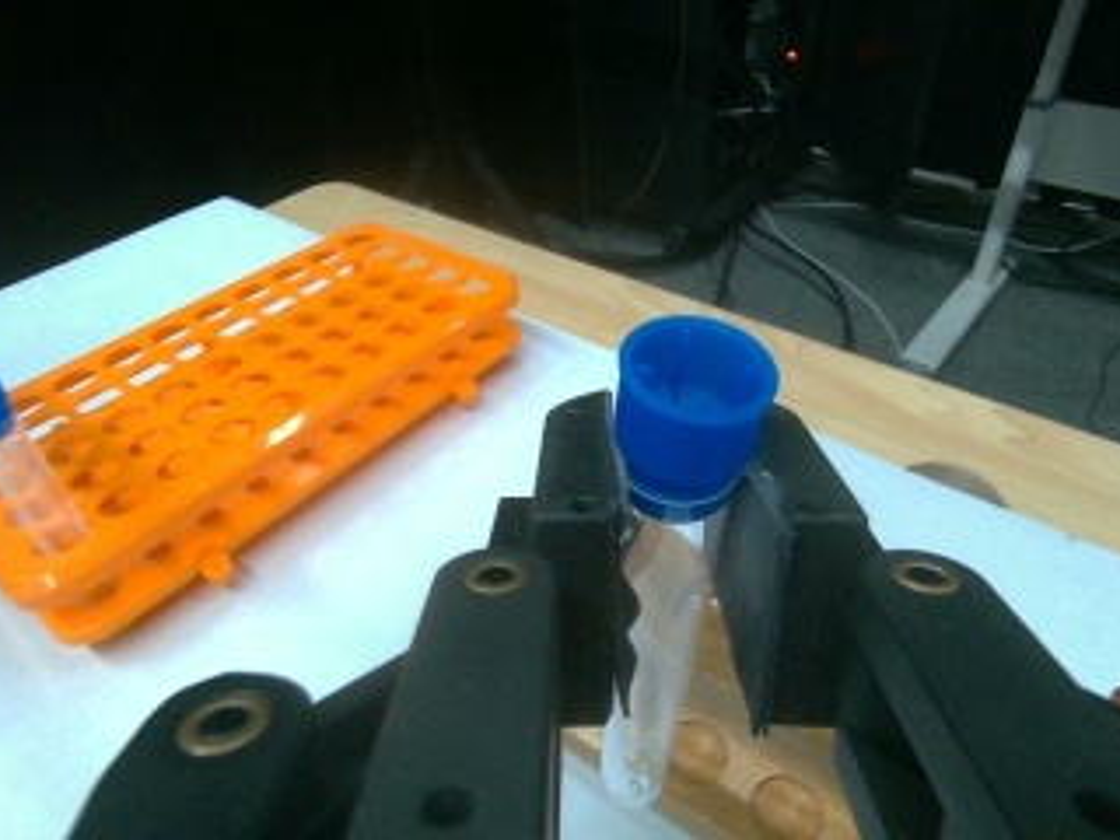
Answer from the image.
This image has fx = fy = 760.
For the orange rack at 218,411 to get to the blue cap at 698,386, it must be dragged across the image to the right.
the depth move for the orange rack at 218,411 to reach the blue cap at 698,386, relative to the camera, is closer
